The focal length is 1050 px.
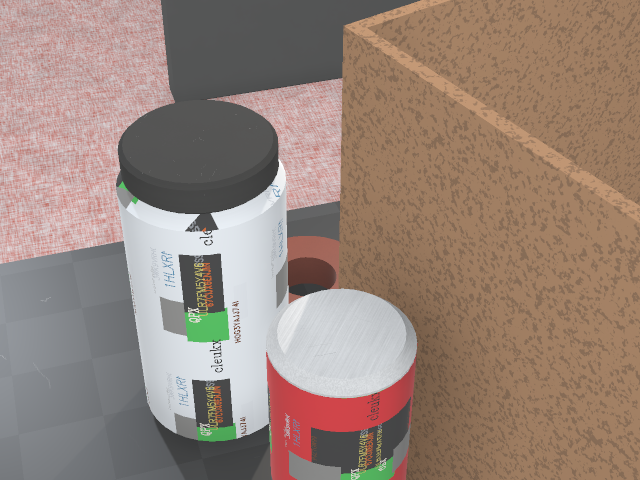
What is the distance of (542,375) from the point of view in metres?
0.334

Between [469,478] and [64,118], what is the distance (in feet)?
6.760

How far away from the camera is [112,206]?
2.077 metres

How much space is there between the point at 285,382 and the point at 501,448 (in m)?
0.082

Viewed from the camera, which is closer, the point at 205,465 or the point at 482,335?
the point at 482,335

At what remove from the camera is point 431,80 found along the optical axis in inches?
12.96

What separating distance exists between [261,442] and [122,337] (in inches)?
4.11

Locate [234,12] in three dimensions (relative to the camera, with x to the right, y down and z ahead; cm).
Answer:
(-18.6, -49.5, 227.7)

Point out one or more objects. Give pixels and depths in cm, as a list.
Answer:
- jar (204, 261): 42.1 cm

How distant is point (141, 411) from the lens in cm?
51.3

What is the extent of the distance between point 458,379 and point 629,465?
8.0cm

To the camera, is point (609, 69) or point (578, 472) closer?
point (578, 472)

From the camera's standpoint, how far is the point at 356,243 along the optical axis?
40.6cm

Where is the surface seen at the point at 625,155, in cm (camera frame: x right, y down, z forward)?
(14.5, -4.0, 49.7)

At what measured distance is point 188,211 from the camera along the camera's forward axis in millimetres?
409

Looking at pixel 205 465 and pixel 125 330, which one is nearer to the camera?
pixel 205 465

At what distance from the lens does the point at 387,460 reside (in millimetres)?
376

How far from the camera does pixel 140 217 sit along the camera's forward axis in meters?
0.418
